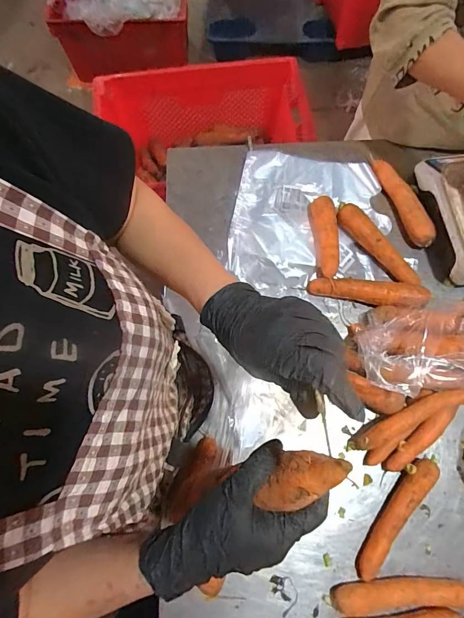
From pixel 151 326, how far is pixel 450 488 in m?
0.56

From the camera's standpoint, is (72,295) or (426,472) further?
(426,472)

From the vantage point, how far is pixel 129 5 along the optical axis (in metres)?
1.61

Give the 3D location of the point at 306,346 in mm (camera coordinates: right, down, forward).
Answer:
(53, 27, 253)

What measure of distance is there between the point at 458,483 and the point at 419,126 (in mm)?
661

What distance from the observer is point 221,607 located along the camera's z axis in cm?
52.2

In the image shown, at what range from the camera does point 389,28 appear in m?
0.57

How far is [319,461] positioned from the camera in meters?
0.26

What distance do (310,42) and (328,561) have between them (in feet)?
6.91

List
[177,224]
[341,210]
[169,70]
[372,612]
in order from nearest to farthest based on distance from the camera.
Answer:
[177,224] < [372,612] < [341,210] < [169,70]

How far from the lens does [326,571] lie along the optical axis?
537 millimetres

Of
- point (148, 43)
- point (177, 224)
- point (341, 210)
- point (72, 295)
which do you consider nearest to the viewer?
point (72, 295)

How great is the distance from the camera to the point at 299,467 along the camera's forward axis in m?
0.27

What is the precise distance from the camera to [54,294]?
23.6cm

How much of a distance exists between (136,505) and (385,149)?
0.79m

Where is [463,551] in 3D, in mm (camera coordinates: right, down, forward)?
(348, 366, 541)

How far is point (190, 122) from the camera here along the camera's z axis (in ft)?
4.02

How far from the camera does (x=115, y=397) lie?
0.893ft

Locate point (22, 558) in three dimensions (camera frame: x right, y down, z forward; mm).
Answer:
(-128, 153, 220)

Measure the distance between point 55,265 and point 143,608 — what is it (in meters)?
0.97

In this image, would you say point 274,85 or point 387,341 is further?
point 274,85

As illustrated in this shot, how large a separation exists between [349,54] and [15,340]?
209.0 cm
